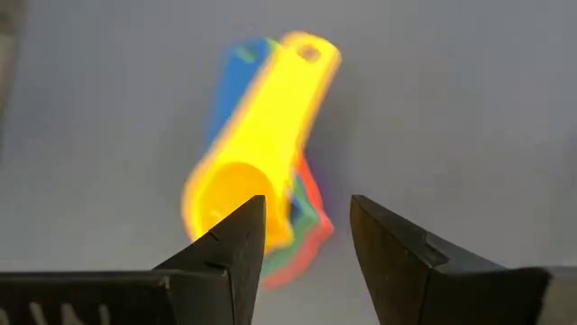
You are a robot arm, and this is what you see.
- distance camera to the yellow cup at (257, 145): 5.5 in
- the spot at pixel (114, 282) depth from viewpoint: 1.4 in
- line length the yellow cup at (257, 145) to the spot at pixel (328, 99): 3.4 in
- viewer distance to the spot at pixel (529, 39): 6.8 in
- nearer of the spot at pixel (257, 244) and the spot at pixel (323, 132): The spot at pixel (257, 244)
